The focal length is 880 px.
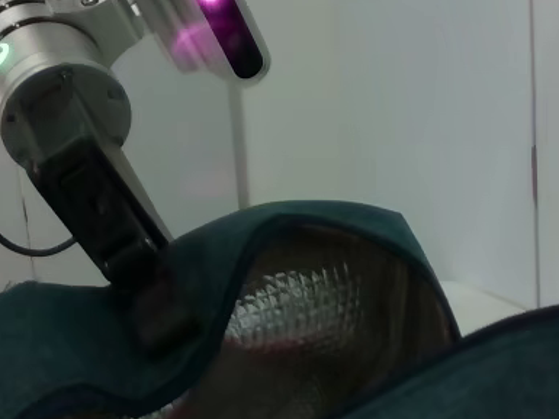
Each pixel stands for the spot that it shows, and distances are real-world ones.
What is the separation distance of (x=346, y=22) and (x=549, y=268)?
1.351 feet

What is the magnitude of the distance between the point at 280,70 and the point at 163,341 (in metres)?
0.936

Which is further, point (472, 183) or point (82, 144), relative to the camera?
point (472, 183)

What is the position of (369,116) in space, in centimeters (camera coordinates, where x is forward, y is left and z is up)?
(101.4, -10.3, 10.7)

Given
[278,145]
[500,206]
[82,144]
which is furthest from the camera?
[278,145]

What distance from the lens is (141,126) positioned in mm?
1531

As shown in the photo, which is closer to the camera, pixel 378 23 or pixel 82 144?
pixel 82 144

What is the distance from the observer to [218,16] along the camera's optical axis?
1.472 ft

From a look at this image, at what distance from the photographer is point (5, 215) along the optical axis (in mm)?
1505

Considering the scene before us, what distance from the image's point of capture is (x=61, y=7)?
1.517 feet

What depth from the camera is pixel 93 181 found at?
382 mm

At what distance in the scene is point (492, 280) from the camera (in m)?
0.836

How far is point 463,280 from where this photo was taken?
88.0cm

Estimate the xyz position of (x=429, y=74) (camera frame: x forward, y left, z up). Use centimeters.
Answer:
(87.5, -14.7, 13.3)

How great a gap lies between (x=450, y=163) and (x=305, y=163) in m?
0.386

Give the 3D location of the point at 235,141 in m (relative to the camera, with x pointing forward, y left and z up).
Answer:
(1.547, 0.077, 0.121)

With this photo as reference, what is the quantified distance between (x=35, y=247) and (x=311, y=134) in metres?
0.599

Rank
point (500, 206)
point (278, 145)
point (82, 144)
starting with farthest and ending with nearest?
point (278, 145) > point (500, 206) > point (82, 144)

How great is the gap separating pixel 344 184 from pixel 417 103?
0.750 feet

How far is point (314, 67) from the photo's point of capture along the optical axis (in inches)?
44.92

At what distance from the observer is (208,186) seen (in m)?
1.578

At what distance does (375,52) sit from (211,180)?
2.150 feet
